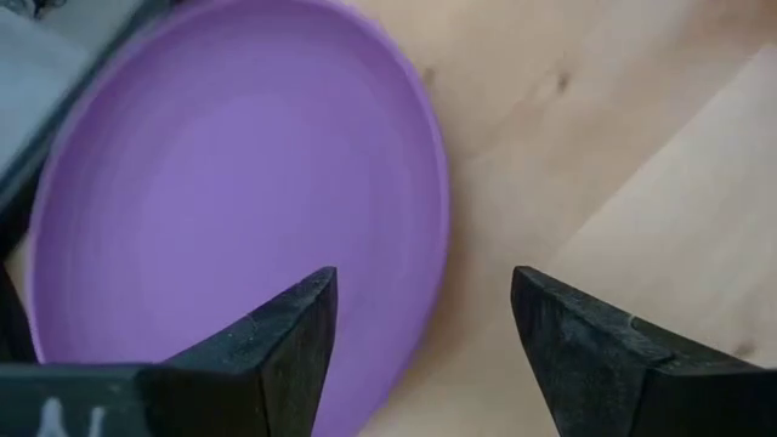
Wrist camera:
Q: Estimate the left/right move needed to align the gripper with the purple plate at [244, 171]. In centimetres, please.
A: Left 7.7 centimetres.
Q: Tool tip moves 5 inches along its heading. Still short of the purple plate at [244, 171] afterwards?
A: No.
